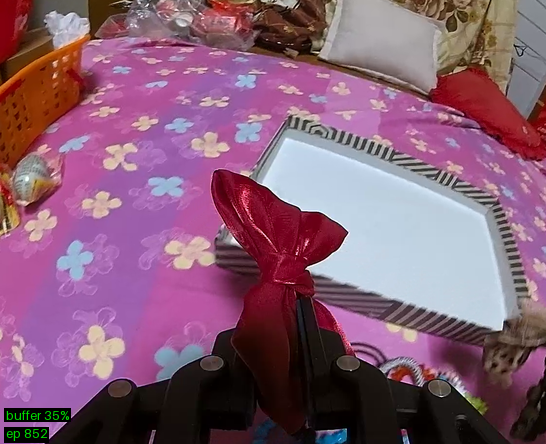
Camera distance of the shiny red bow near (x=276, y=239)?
Approximately 13 cm.
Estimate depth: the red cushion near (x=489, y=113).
Close to 67 cm.
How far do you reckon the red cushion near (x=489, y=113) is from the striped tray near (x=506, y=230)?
About 58 cm, straight-line.
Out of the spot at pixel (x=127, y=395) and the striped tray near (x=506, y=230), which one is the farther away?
The striped tray near (x=506, y=230) is further.
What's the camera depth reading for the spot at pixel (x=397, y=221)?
That's 32 cm.
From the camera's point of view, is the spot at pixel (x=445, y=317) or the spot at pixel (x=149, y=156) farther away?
The more distant is the spot at pixel (x=149, y=156).
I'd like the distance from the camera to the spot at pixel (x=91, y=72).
About 47 cm from the camera.
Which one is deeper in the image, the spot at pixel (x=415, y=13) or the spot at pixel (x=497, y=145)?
The more distant is the spot at pixel (x=415, y=13).
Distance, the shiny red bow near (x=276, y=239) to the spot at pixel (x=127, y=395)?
They're about 9 cm apart.
